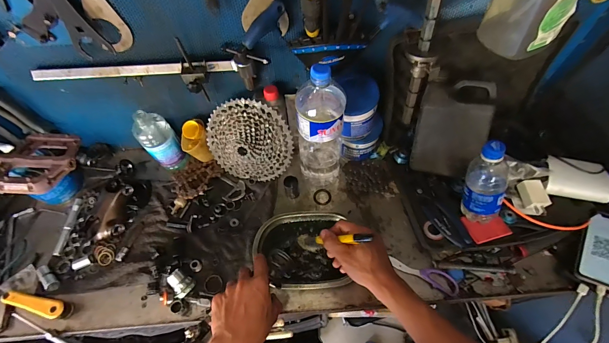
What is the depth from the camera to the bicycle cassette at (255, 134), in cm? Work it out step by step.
Opposite edges: (206, 140), (293, 140)
Actual size parallel to the image plane ≈ 18.9 cm
Size in the image = 293 − 206 = 87 px
Focal length ≈ 290 px
Depth = focal length × actual size / size in the image = 290 × 18.9 / 87 = 63.0 cm
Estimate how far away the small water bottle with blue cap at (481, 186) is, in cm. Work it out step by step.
Opposite edges: (494, 139), (480, 222)
Actual size parallel to the image plane ≈ 14.9 cm
Size in the image = √((494 − 480)² + (222 − 139)²) = 84 px
Depth = focal length × actual size / size in the image = 290 × 14.9 / 84 = 51.4 cm
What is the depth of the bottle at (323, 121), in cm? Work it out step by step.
Opposite edges: (320, 63), (320, 179)
Actual size parallel to the image plane ≈ 23.0 cm
Size in the image = 179 − 63 = 116 px
Depth = focal length × actual size / size in the image = 290 × 23.0 / 116 = 57.5 cm
